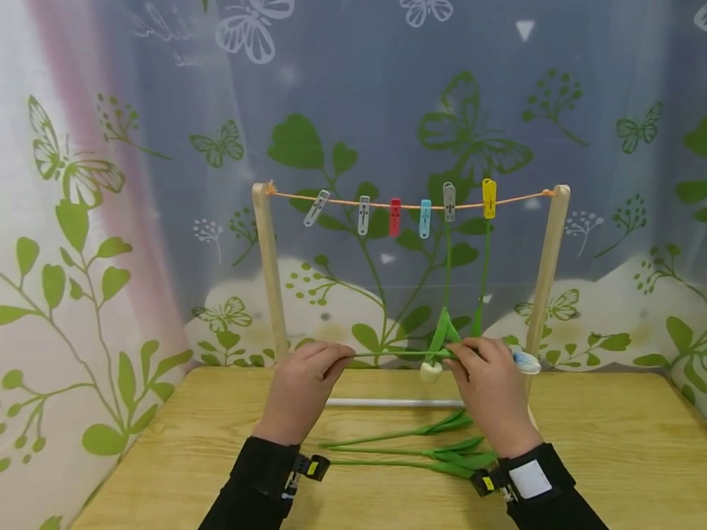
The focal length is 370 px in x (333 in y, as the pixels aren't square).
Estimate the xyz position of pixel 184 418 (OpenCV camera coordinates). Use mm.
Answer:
(-302, 309, 712)

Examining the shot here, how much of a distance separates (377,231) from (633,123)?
1.318 ft

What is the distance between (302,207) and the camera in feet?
1.963

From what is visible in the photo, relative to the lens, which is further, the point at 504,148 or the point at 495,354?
the point at 504,148

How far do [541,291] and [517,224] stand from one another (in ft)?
0.446

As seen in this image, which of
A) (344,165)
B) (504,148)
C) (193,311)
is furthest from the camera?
(193,311)

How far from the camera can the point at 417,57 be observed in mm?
470

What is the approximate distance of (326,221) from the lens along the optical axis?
23.99 inches

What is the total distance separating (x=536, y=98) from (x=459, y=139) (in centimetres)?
11.2

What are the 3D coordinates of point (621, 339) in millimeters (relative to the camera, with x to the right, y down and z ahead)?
(516, 159, 659)

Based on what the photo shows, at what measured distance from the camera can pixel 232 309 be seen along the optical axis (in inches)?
28.74

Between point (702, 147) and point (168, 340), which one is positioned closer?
point (702, 147)

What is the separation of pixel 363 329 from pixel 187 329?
13.80 inches

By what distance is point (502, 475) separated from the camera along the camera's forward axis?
0.410 metres

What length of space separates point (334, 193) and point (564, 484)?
505 millimetres

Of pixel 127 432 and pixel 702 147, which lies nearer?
pixel 702 147

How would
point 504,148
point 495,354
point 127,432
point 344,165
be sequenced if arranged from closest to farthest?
point 495,354 → point 504,148 → point 344,165 → point 127,432

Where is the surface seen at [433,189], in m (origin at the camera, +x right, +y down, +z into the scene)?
(0.120, -0.126, 0.546)

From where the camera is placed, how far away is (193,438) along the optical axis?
2.190 ft

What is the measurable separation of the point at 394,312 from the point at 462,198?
0.888 feet

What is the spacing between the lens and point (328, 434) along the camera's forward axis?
64.4 centimetres

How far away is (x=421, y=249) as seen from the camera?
60.9 cm

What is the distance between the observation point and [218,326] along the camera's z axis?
0.765 m
